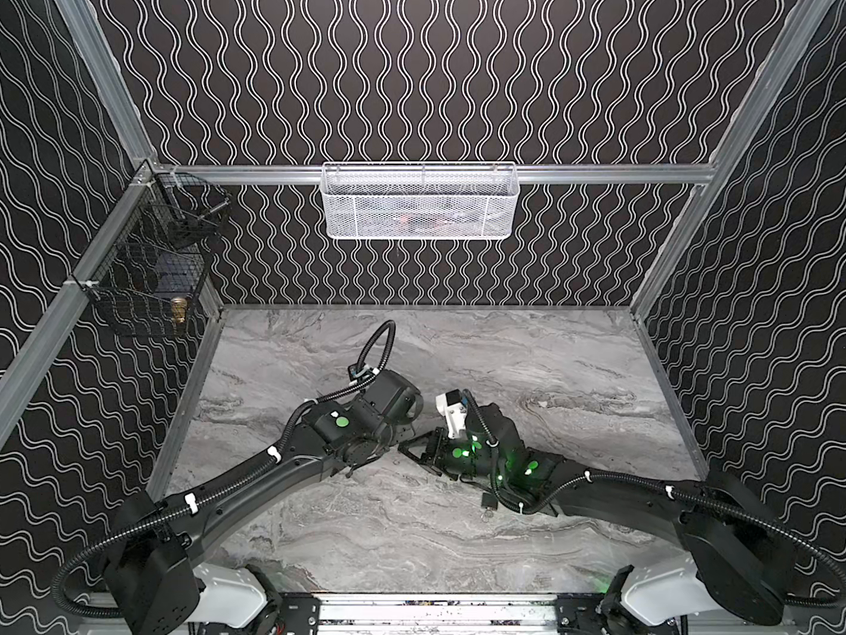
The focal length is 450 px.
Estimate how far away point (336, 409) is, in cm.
57.0
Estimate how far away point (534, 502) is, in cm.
61.7
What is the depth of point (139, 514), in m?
0.423
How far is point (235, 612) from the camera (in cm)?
59.8
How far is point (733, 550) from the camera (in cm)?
42.8
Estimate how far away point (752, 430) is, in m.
0.849
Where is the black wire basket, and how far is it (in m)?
(148, 280), 0.948 m
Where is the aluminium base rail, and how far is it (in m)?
(444, 622), 0.770 m
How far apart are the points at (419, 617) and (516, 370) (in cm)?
59.0
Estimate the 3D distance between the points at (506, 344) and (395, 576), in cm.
61.4
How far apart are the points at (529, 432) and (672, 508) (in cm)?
51.1
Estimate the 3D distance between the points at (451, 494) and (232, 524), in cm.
53.1
